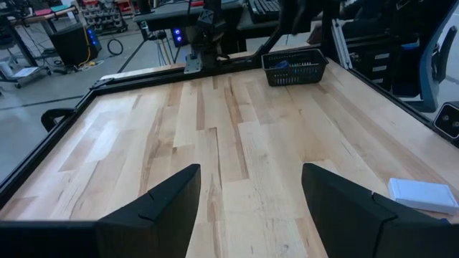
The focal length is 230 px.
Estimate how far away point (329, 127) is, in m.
0.427
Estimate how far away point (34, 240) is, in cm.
3.5
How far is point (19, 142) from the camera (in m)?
2.240
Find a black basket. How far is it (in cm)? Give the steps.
Pixel: (295, 67)
Endpoints: (265, 71), (325, 64)
Size in the image = sqrt((325 - 265)**2 + (71 - 64)**2) = 60 px
Actual size ~ 14.3 cm
Depth = focal length * actual size / size in the image = 230 * 14.3 / 60 = 54.8 cm
